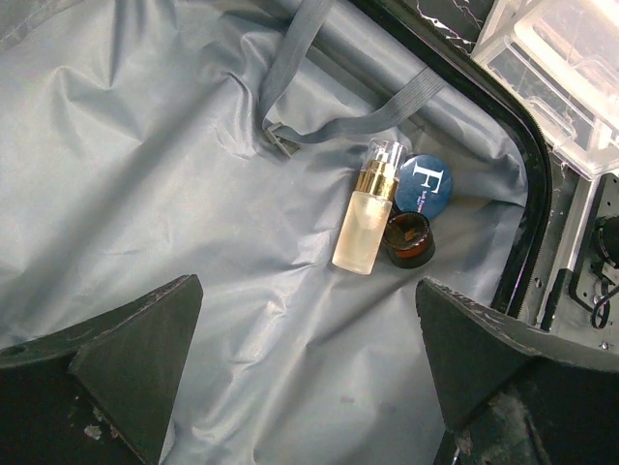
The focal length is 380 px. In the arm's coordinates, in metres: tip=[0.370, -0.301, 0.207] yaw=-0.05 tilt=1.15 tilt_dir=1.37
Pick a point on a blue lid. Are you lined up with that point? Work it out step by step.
Blue lid: pixel (424, 188)
Going straight down, the gripper lands at: (241, 310)
Offset right in the image: about 0.163 m
Offset up in the image: about 0.119 m
Image right, in the arm's axes = (cos(yaw), sin(yaw)) = (cos(-0.05), sin(-0.05)) = (0.999, -0.050)
Image up, in the arm's axes = (-sin(yaw), cos(yaw)) = (0.050, 0.999)
Move = offset right * image right + offset up * image up = 0.163 * (0.999, -0.050) + 0.119 * (0.050, 0.999) = (0.169, 0.111) m
Goal = tip + move = (0.370, -0.301) + (0.169, 0.111) = (0.539, -0.190) m
Distance to move = sqrt(0.169^2 + 0.111^2) = 0.202 m
Lined up (within 0.02 m)? 0.202 >= 0.02, so no
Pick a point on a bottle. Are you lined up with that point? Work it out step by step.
Bottle: pixel (370, 203)
Going straight down, the gripper lands at: (241, 310)
Offset right in the image: about 0.102 m
Offset up in the image: about 0.093 m
Image right, in the arm's axes = (cos(yaw), sin(yaw)) = (cos(-0.05), sin(-0.05)) = (0.999, -0.050)
Image up, in the arm's axes = (-sin(yaw), cos(yaw)) = (0.050, 0.999)
Move = offset right * image right + offset up * image up = 0.102 * (0.999, -0.050) + 0.093 * (0.050, 0.999) = (0.107, 0.088) m
Goal = tip + move = (0.370, -0.301) + (0.107, 0.088) = (0.477, -0.213) m
Distance to move = sqrt(0.107^2 + 0.088^2) = 0.139 m
Lined up (within 0.02 m)? 0.139 >= 0.02, so no
